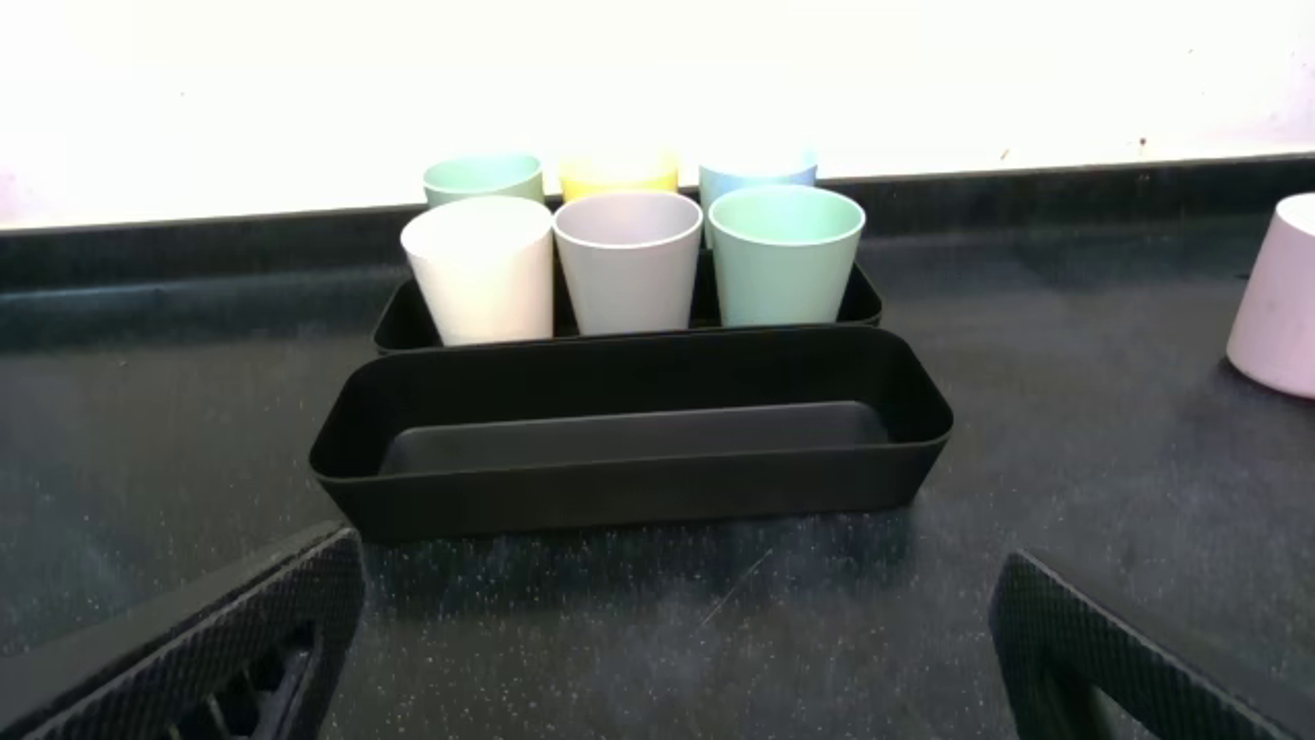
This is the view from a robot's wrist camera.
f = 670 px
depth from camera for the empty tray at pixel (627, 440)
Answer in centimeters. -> The camera is 33.3 cm from the empty tray at pixel (627, 440).
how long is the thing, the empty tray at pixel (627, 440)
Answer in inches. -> Somewhere around 10.5 in.
